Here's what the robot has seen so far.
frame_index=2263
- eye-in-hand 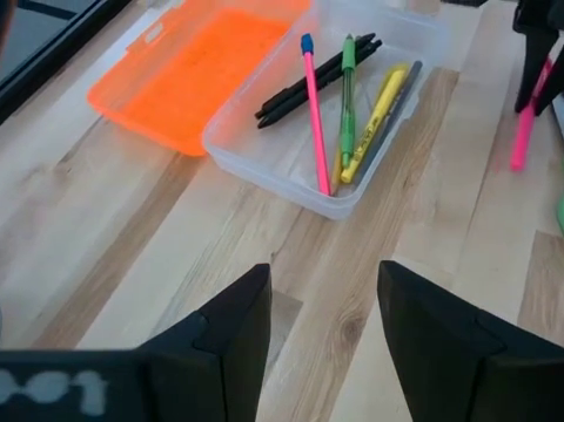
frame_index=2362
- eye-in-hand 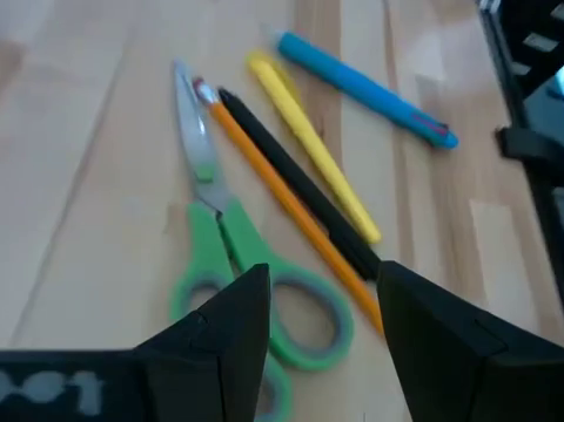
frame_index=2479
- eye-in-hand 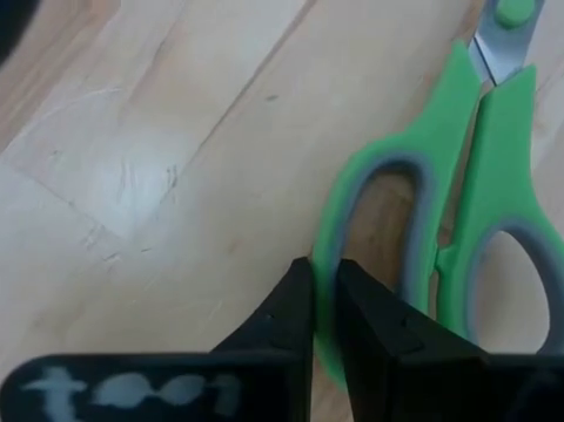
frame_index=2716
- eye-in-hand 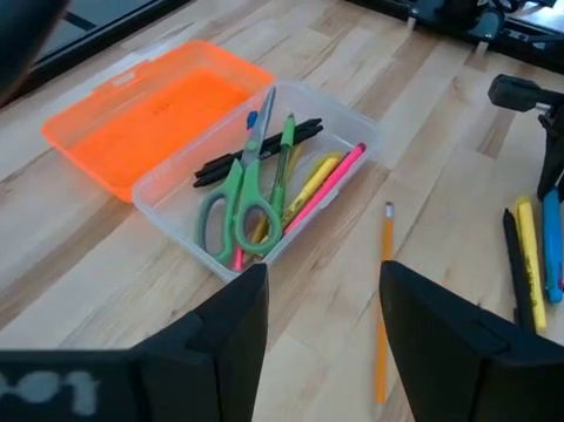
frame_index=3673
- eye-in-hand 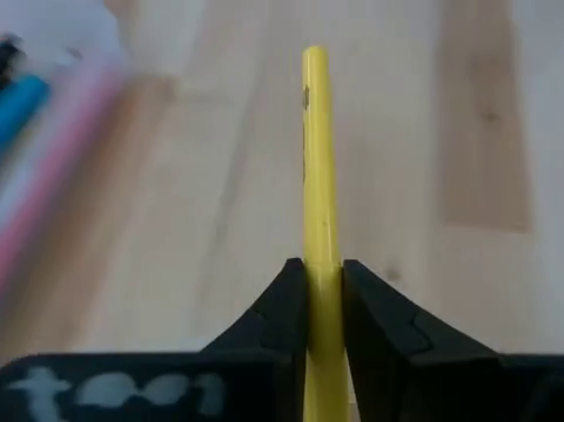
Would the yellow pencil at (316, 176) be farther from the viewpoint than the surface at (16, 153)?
No.
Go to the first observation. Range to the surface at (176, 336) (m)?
0.065 m.
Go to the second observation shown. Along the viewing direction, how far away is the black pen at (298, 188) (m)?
0.201 m.
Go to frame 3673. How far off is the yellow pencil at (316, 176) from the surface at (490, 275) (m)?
0.090 m.
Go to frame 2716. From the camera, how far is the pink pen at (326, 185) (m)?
0.350 m.
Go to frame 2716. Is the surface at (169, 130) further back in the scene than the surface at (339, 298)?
Yes.
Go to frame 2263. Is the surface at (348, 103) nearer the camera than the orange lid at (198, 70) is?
Yes.
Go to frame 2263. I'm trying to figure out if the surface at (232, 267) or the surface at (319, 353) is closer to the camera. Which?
The surface at (319, 353).
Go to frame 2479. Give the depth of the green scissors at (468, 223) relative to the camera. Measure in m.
0.099 m.
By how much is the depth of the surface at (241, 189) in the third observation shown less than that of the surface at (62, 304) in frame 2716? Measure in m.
0.193 m.
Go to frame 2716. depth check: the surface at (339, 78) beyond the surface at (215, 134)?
Yes.
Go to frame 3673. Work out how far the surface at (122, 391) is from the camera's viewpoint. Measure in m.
0.035 m.
